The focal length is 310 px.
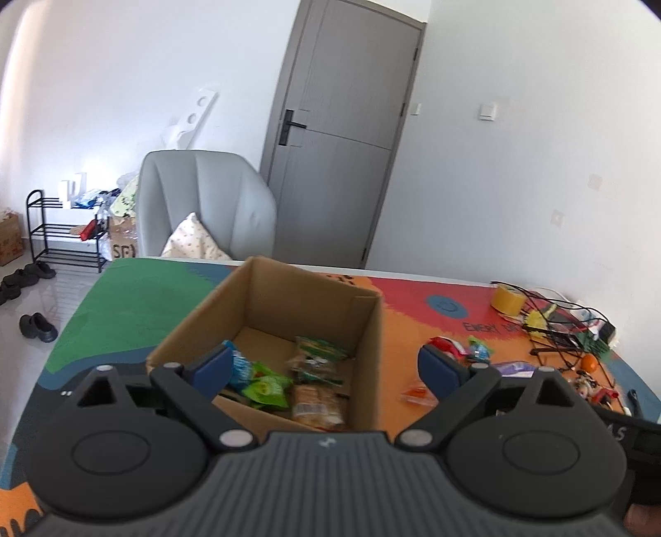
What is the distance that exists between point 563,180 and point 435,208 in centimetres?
80.0

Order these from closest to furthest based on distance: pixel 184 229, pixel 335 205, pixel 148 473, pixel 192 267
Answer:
pixel 148 473 → pixel 192 267 → pixel 184 229 → pixel 335 205

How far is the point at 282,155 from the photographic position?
1.83 meters

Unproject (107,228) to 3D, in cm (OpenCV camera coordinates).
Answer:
(-133.8, -28.7, 151.9)

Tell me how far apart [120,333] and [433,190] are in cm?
162.4

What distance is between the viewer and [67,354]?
251 millimetres

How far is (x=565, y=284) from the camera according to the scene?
2.628 feet

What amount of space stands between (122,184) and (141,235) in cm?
105.3

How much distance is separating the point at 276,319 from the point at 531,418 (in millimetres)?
333

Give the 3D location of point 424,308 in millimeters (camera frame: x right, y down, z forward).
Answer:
(188, 63, 564)

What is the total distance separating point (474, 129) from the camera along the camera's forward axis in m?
1.25

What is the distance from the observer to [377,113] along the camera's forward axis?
6.074 ft

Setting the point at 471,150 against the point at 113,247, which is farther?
the point at 113,247

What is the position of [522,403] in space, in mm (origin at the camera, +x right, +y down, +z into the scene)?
(55, 35, 67)

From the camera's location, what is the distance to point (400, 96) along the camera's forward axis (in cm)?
182.4

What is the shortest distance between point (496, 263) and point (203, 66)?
1.91 meters

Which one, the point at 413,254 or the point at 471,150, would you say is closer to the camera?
the point at 471,150

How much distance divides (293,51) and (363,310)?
6.127ft

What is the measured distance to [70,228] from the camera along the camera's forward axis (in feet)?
5.08

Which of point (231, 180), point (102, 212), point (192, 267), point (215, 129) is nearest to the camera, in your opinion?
point (192, 267)

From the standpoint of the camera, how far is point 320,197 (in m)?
2.03

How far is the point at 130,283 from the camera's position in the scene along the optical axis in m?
0.41

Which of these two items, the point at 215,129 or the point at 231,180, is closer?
the point at 231,180
